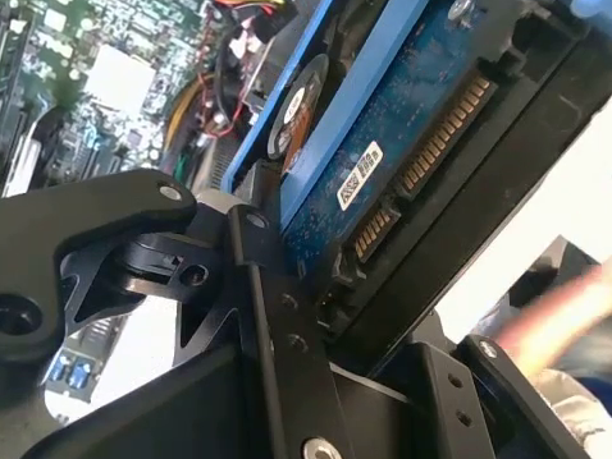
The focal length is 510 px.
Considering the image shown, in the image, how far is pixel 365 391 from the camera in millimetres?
94

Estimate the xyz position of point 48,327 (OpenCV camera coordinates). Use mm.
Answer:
(-34, 13, 66)

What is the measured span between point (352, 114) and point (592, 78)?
5.3 cm

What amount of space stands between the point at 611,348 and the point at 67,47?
109.1cm

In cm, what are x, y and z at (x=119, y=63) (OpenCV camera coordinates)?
(-15.1, -13.5, 40.5)

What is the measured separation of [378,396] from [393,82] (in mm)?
68

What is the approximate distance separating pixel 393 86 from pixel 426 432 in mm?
72

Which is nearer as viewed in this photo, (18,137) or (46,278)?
(46,278)

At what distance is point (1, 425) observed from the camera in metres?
0.062

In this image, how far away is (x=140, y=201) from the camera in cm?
9.8

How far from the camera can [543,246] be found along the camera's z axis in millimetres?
552

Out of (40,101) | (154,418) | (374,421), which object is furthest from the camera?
(40,101)

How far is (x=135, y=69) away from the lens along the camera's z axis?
0.408m

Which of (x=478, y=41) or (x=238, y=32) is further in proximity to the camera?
(x=238, y=32)

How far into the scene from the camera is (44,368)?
0.065 metres

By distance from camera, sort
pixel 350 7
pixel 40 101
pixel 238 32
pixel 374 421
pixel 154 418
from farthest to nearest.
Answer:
pixel 40 101 > pixel 238 32 > pixel 350 7 > pixel 374 421 > pixel 154 418

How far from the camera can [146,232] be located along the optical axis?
0.099 metres

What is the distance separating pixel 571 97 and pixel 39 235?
89 mm

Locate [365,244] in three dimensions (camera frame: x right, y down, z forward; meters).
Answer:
(0.012, 0.003, 0.104)

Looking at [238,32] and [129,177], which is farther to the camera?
[238,32]

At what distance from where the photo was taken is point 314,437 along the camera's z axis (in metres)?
0.068

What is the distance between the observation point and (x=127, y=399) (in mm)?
69

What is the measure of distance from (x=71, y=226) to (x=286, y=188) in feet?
0.223
